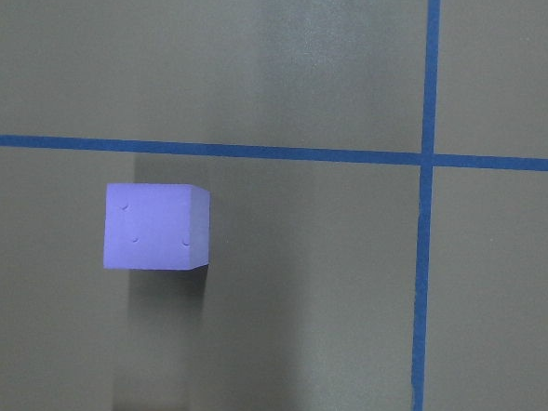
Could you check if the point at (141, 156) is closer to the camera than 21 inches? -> yes
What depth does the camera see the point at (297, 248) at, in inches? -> 14.0
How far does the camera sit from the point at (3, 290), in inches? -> 14.7
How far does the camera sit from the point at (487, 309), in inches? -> 13.5
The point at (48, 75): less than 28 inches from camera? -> yes
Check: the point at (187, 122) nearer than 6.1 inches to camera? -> no
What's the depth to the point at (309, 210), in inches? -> 14.1
